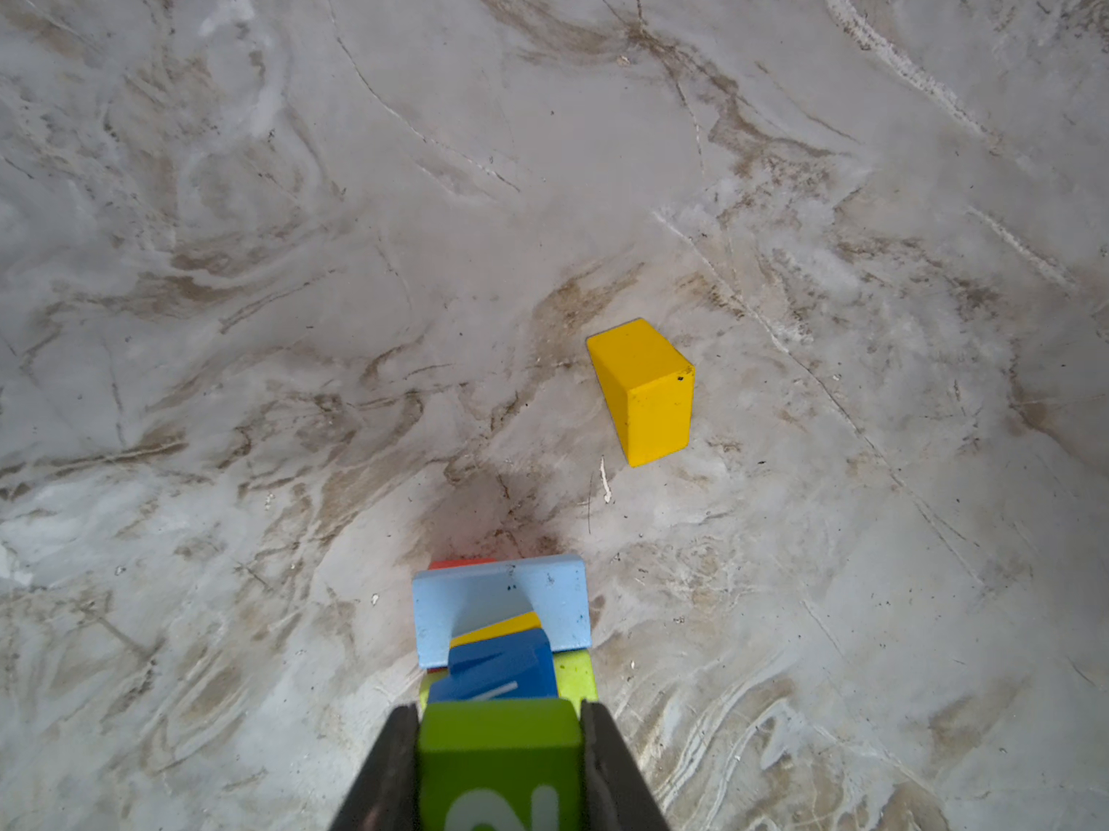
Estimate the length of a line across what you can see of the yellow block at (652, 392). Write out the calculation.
Actual span ≈ 5.6 cm
Opposite edges: (628, 323), (673, 450)
Span in the image = sqrt((673 - 628)^2 + (450 - 323)^2) = 135 px
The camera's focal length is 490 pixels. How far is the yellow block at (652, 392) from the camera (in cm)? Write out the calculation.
Distance = focal length * actual span / span in the image = 490 * 5.6 / 135 = 20.3 cm
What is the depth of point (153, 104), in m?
0.210
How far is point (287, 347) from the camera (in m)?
0.211
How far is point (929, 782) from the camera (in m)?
0.228
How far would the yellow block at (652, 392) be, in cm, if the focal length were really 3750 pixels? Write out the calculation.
Distance = focal length * actual span / span in the image = 3750 * 5.6 / 135 = 155.6 cm
